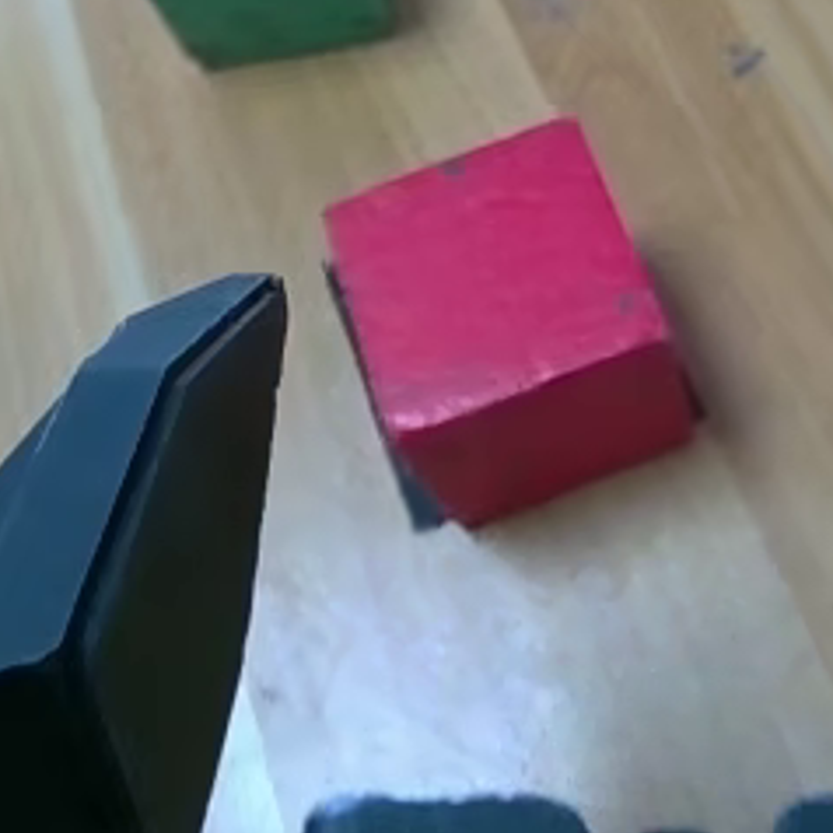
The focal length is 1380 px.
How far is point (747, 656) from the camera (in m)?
0.203
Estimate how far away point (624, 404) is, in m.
0.201
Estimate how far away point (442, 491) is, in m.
0.206
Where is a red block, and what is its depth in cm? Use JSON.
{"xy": [523, 369], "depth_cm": 18.9}
